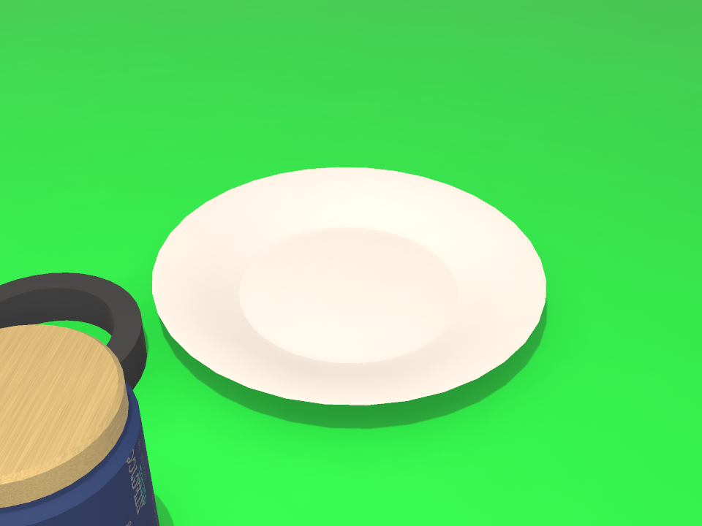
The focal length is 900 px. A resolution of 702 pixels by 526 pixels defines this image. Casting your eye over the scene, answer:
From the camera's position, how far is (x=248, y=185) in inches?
23.70

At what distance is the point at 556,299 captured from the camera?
0.543 metres

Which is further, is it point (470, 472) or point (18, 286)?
point (18, 286)

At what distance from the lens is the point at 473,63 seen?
823 mm

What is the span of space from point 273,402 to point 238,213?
16.0 cm

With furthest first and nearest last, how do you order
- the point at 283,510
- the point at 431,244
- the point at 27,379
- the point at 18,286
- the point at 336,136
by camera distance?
1. the point at 336,136
2. the point at 431,244
3. the point at 18,286
4. the point at 283,510
5. the point at 27,379

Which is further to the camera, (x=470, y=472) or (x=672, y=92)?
(x=672, y=92)

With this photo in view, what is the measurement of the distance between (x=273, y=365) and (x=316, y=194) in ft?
0.552

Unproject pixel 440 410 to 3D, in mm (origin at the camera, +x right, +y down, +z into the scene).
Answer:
(47, 77, 467)

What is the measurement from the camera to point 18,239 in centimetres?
58.4

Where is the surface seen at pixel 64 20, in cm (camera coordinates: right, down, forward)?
(-28.4, -24.1, 89.0)

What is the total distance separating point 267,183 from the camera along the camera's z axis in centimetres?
60.7

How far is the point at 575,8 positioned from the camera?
94.0 cm

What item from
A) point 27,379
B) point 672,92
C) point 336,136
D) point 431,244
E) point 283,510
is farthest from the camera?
point 672,92

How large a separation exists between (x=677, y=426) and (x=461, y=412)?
111mm

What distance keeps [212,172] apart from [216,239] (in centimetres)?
10.7

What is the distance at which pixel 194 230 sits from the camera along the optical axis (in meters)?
0.563

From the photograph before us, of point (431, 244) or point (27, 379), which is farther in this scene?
point (431, 244)

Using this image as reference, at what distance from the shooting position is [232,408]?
46.5 cm

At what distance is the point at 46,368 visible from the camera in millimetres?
327

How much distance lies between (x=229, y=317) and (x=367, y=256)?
0.104m

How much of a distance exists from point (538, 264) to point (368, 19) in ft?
1.491

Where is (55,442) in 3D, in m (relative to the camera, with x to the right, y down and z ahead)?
(-0.098, 0.060, 0.298)
